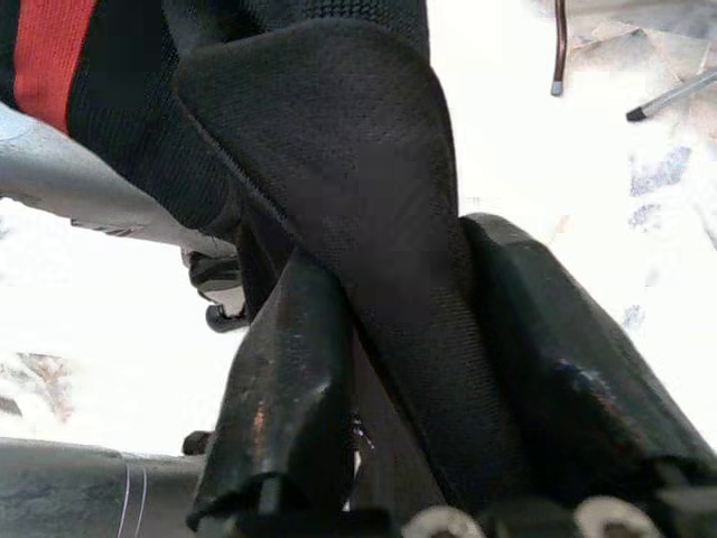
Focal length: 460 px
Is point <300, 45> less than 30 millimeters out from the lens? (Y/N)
N
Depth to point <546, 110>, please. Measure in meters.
1.004 meters
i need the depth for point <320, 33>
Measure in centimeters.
6.1 centimeters
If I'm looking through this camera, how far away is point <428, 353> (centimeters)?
6.5 centimeters
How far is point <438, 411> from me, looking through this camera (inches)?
2.6 inches
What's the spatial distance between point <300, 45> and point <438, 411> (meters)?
0.056 meters
